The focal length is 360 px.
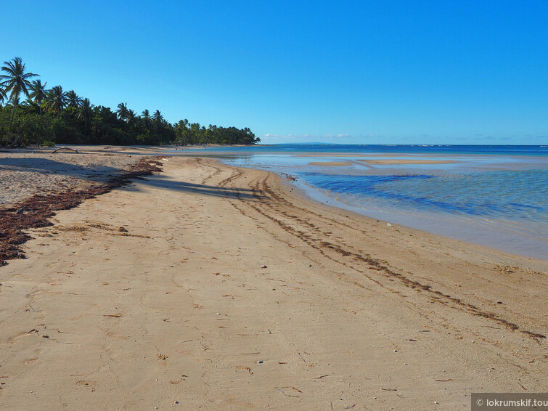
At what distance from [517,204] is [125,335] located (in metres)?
16.9

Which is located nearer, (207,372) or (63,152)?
(207,372)

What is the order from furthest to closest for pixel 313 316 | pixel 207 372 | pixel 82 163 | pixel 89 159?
pixel 89 159 → pixel 82 163 → pixel 313 316 → pixel 207 372

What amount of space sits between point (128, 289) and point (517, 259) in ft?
25.5

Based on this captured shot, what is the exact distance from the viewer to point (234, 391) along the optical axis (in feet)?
9.20

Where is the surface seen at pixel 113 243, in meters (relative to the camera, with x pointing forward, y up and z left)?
(6.71, -0.71, 3.00)

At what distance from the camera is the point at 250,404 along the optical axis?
268 cm

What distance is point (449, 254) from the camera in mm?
7919

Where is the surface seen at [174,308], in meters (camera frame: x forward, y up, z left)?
(4.18, -1.20, 1.16)

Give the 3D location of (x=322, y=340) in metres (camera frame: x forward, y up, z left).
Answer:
(3.70, -1.38, -0.50)

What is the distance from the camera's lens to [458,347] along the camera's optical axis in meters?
3.69

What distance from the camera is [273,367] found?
123 inches

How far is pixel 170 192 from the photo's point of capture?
14.9m

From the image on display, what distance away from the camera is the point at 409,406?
276cm

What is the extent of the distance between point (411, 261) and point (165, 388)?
5656 millimetres

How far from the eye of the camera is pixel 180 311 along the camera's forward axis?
4.11 meters

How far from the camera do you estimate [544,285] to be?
19.8 ft

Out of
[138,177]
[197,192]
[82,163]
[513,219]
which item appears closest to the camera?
[513,219]

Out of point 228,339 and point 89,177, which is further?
point 89,177

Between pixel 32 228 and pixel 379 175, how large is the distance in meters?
27.2

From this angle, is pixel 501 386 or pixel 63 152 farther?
pixel 63 152

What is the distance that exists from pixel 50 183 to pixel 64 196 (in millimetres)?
2956

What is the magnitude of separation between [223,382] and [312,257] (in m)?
4.38
